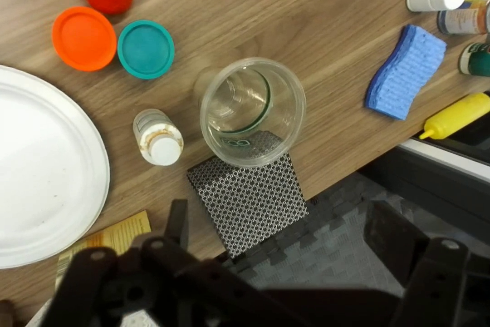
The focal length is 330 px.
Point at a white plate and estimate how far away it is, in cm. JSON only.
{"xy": [17, 162], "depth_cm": 34.9}
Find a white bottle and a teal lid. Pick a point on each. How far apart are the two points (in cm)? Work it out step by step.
White bottle: pixel (158, 136), depth ≈ 29.7 cm
Teal lid: pixel (144, 42), depth ≈ 30.0 cm
Difference in the image plane ≈ 8.6 cm
Depth difference = 30.0 − 29.7 = 0.3 cm
Distance = √(difference in the image plane² + depth difference²) = √(8.6² + 0.3²) = 8.6 cm
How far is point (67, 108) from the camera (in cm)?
33.0
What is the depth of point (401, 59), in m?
0.429
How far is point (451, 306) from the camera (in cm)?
8.0
